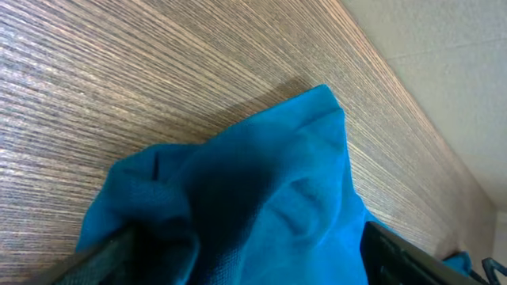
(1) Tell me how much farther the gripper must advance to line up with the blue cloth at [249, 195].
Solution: 0.036 meters from the fingertips.
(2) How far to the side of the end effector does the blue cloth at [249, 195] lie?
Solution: My estimate is 0.002 meters left.
